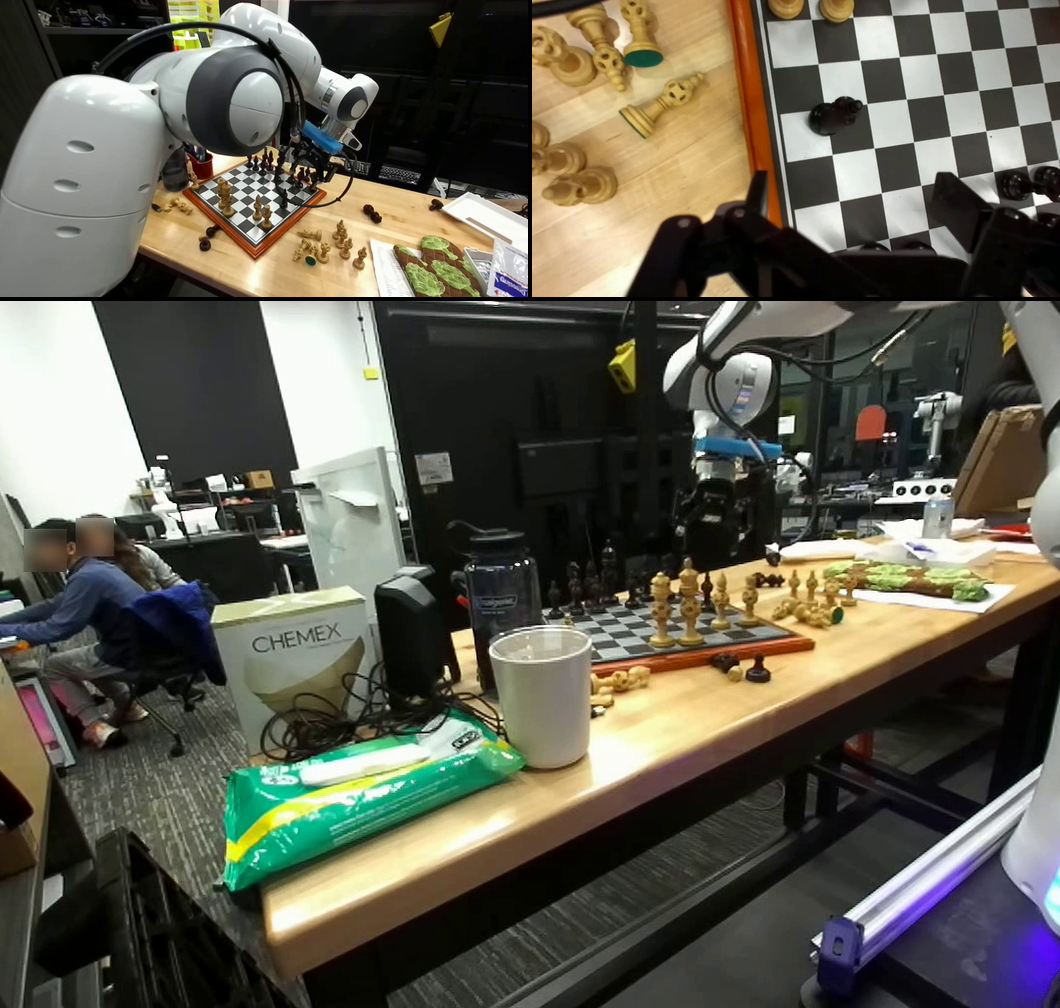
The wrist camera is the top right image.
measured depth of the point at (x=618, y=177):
23.8 cm.
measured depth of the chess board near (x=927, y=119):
27.9 cm.
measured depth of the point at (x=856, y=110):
19.6 cm.
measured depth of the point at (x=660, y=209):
24.3 cm.
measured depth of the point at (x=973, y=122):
28.9 cm.
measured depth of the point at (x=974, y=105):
29.1 cm.
